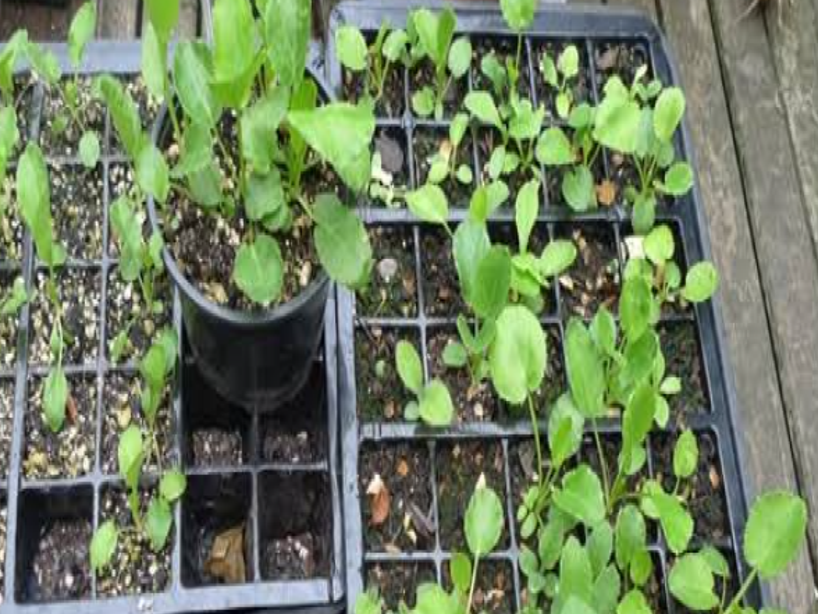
What's the distance to the dry brown leaf at pixel (228, 556) from the camera position (cm)? Just the number.
90.7
Estimate the distance from the camera to the black plastic plant pot at pixel (253, 343). I need it in cm. Just the number.
80.9
What distance is there between the dry brown leaf at pixel (228, 556) and the young plant in cell at pixel (52, 262) (cm)? Just the number.
18.4
